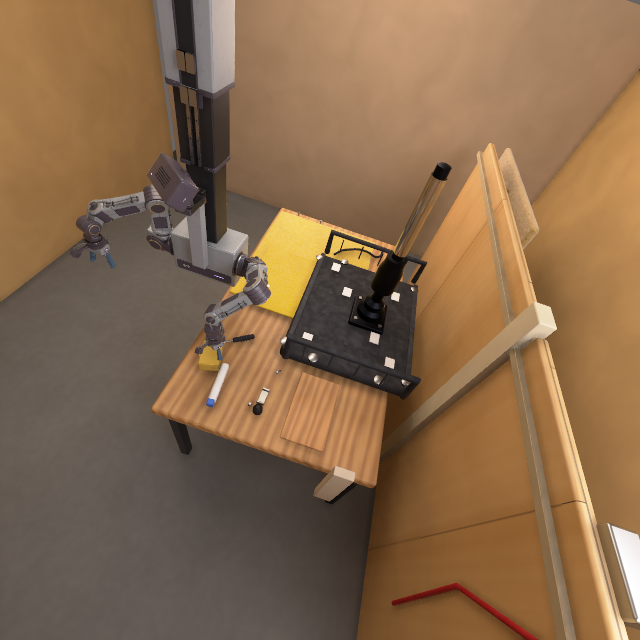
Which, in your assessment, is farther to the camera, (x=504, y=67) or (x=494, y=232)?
(x=504, y=67)

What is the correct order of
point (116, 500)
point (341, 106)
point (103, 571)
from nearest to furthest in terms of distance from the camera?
1. point (103, 571)
2. point (116, 500)
3. point (341, 106)

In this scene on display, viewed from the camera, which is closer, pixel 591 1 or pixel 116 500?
pixel 116 500

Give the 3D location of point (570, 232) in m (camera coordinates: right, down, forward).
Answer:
(1.800, -0.629, 2.339)

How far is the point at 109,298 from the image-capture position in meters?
2.481

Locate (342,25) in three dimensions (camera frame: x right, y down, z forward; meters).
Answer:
(0.167, -2.188, 2.419)

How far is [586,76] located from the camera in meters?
2.292

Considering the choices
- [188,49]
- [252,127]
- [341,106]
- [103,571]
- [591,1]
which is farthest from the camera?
[252,127]

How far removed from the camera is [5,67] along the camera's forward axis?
1.847 m

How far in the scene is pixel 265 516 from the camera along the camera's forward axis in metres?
1.819

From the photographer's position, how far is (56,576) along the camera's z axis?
1501mm

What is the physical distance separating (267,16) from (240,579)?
372.0cm

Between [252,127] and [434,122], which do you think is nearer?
[434,122]

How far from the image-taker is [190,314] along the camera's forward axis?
100.22 inches

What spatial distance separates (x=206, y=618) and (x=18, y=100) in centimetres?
304.2

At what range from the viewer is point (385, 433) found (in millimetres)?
2207

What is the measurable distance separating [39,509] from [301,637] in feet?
4.711

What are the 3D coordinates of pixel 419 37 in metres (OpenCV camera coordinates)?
(0.722, -2.049, 2.361)

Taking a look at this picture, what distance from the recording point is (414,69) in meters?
2.499

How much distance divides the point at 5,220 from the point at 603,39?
4.099 metres

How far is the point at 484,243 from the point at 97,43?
2985 mm

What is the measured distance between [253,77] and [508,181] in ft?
7.465

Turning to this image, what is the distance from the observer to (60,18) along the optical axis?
2041 millimetres
